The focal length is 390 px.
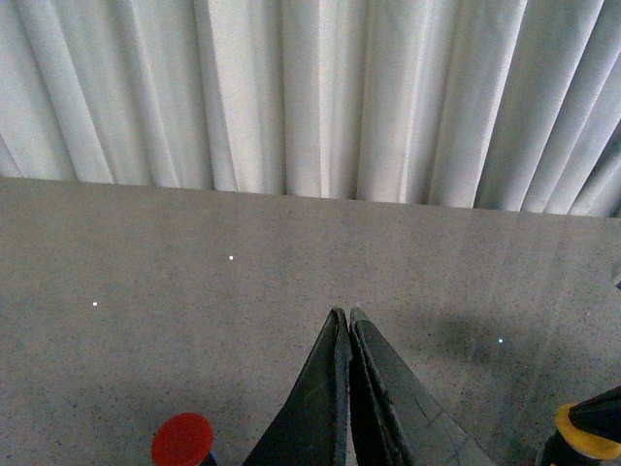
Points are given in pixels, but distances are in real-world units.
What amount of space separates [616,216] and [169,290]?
0.758 metres

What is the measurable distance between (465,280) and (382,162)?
9.66 inches

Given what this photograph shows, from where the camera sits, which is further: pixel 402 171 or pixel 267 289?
pixel 402 171

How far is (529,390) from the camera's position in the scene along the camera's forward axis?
36.1 cm

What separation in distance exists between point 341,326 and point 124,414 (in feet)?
1.084

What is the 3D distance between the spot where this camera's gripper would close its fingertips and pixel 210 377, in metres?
0.312

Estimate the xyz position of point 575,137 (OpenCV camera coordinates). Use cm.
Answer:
(40.3, -15.3, 58.2)

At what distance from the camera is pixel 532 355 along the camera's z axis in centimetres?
39.8

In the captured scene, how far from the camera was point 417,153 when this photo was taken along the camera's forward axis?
2.161ft

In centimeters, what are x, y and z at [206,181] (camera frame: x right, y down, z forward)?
(-19.5, -10.8, 72.6)

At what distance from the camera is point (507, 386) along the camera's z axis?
36.5 centimetres

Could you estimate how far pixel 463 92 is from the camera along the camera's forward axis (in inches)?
22.83

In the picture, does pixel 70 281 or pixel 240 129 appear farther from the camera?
pixel 240 129

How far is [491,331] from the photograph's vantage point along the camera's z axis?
1.403 feet

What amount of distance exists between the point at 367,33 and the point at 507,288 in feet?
1.328

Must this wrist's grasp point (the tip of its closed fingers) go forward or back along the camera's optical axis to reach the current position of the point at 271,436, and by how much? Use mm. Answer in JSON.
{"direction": "back", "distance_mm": 42}

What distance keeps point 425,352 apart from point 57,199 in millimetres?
692

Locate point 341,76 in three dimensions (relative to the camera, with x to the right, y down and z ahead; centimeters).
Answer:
(4.8, -25.2, 60.0)

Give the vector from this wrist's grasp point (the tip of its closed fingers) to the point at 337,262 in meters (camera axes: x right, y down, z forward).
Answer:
(0.029, 0.012, 0.438)

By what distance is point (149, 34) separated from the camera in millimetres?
573

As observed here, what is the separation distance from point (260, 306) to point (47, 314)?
0.813 ft

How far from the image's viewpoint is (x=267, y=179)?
71.1 cm

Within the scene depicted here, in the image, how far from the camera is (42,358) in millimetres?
391

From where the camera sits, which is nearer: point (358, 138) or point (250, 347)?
point (250, 347)

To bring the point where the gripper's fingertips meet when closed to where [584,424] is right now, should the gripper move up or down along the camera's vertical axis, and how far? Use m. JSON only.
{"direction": "down", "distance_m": 0.101}

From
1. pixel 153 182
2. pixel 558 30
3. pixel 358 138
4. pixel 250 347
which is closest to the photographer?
pixel 250 347

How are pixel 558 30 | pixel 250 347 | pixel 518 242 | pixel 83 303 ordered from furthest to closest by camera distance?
pixel 518 242 > pixel 558 30 > pixel 83 303 > pixel 250 347
